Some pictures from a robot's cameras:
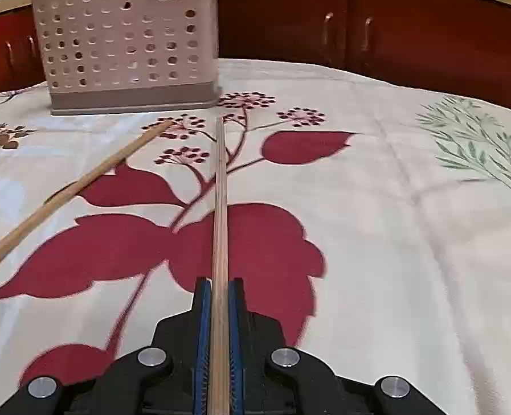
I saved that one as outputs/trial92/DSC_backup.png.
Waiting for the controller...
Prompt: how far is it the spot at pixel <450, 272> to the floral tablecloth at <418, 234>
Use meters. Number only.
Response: 0.029

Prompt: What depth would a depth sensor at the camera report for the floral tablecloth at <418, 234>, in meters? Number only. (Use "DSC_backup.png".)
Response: 0.171

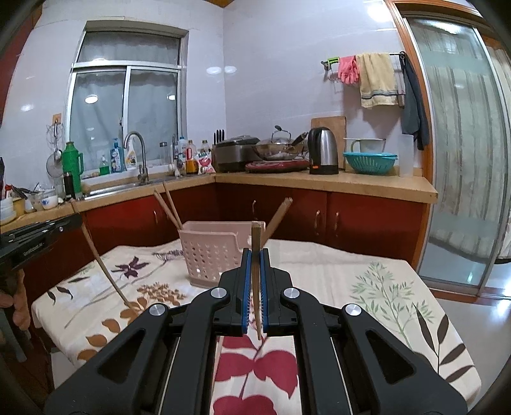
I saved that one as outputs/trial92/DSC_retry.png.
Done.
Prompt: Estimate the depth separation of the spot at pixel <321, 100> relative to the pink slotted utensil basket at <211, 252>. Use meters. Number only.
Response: 0.768

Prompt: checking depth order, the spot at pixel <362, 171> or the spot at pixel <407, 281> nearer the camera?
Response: spot at pixel <407, 281>

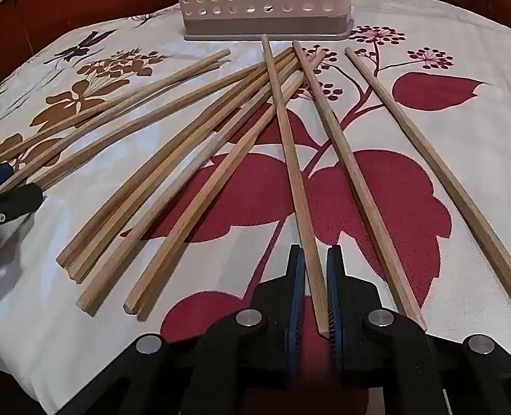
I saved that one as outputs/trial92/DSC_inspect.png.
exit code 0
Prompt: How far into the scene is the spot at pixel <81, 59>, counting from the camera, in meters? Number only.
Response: 0.369

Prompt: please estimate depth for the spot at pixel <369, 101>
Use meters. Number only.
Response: 0.198

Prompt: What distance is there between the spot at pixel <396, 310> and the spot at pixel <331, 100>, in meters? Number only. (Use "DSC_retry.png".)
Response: 1.263

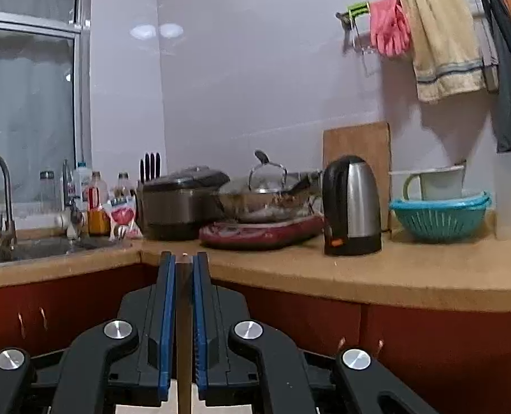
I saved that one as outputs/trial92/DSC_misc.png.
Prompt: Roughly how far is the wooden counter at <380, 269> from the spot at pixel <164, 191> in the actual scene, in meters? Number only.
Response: 0.772

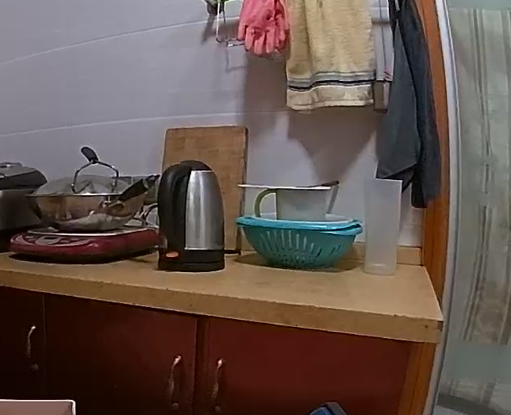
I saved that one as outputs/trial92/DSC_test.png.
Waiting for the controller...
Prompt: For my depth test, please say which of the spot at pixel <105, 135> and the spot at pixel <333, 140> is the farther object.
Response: spot at pixel <105, 135>

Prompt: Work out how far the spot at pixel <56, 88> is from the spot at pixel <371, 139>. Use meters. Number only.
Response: 1.071

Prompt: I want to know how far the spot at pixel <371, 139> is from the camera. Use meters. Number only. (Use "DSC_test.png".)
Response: 1.312

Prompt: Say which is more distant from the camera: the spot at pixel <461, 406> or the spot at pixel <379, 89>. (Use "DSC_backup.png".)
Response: spot at pixel <379, 89>

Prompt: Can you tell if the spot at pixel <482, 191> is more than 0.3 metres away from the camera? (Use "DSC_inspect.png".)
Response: no

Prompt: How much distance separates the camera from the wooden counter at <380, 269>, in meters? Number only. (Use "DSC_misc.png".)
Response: 0.668

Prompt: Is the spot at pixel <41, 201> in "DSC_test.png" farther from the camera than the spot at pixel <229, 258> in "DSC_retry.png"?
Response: yes

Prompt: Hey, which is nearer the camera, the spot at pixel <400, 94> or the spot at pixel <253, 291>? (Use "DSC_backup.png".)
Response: spot at pixel <253, 291>

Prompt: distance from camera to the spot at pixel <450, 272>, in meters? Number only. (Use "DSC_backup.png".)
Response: 0.148

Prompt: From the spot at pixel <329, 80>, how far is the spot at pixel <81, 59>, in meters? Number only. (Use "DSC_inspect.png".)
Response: 0.356

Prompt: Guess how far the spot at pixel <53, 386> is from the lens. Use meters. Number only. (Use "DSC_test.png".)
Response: 0.944

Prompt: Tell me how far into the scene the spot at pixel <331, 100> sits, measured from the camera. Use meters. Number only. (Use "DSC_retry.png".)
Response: 1.119

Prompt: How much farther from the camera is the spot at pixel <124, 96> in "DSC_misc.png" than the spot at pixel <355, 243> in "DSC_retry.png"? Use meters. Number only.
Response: 0.947

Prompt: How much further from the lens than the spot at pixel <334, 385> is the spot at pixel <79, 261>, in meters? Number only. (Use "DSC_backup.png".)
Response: 0.081

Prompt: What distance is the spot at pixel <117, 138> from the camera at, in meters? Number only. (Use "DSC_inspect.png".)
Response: 0.217

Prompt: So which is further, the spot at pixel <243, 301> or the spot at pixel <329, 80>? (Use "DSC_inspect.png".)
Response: spot at pixel <329, 80>

